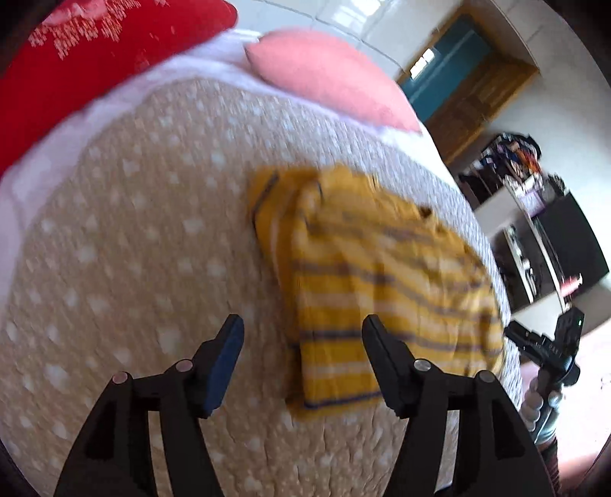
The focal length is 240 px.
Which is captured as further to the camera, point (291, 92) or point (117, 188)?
point (291, 92)

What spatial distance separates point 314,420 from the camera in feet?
0.458

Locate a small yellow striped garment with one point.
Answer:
(378, 275)

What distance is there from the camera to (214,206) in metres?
0.193

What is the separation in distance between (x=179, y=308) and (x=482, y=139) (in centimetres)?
291.4

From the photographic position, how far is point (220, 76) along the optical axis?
0.332 meters

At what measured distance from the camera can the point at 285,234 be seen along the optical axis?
0.631ft

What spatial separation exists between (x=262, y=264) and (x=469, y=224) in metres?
0.571

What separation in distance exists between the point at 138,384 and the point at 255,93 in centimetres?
44.1

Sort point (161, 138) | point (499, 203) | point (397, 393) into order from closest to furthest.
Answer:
point (397, 393), point (161, 138), point (499, 203)

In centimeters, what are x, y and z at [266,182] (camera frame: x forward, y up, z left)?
(22.0, 7.3, 3.6)

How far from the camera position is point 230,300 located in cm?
16.0

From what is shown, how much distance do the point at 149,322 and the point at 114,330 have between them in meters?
0.026

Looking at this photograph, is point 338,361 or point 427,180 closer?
point 338,361

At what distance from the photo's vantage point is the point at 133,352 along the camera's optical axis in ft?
0.354

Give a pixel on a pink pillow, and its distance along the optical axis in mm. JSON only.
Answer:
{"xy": [328, 73], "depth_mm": 342}

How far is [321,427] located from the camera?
0.138m

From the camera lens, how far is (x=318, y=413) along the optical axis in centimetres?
13.5

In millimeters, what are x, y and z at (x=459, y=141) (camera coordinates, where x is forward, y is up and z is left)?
(2018, 1321, -1786)
